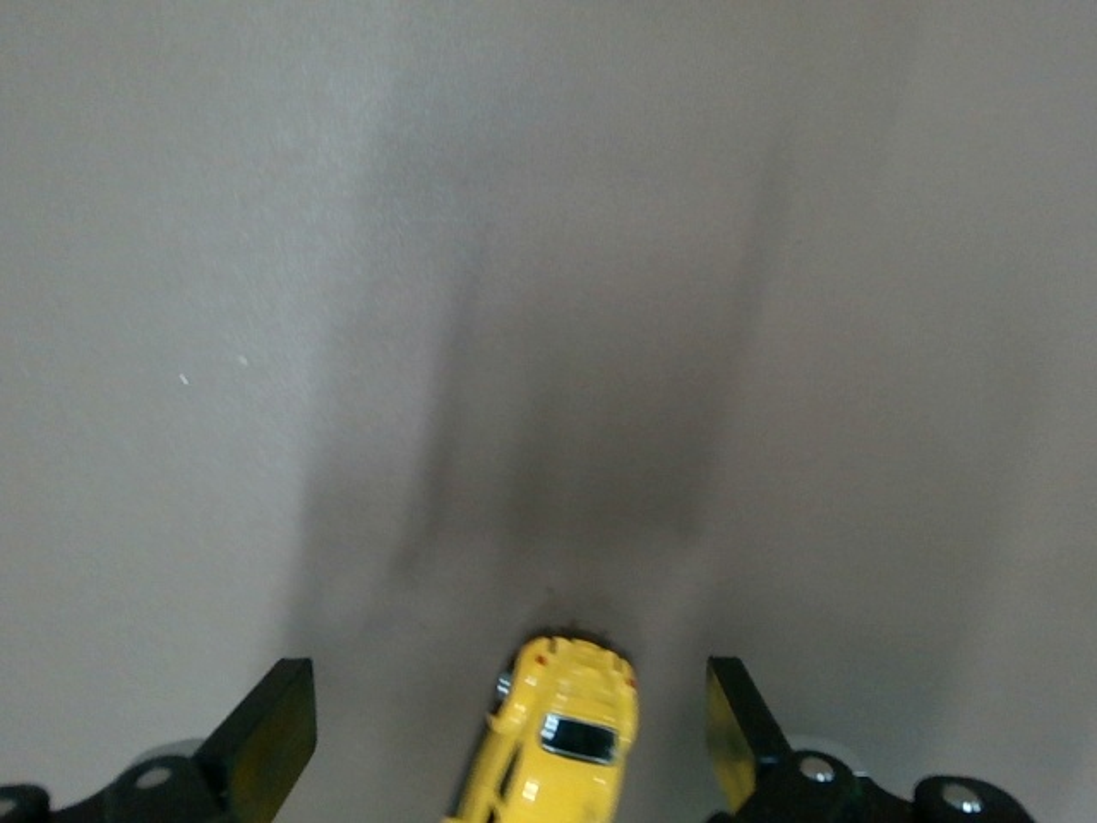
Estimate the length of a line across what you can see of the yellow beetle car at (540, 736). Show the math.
Physical span ≈ 4.6 cm
Opposite edges: (488, 723), (625, 759)
Span in the image = √((625 − 488)² + (759 − 723)²) = 142 px
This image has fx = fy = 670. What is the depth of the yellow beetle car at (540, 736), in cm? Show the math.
Depth = focal length × physical span / span in the image = 670 × 4.6 / 142 = 21.7 cm
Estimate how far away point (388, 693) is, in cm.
22.3
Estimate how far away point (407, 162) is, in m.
0.198
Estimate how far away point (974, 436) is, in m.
0.245
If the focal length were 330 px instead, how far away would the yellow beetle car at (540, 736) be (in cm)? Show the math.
Depth = focal length × physical span / span in the image = 330 × 4.6 / 142 = 10.7 cm
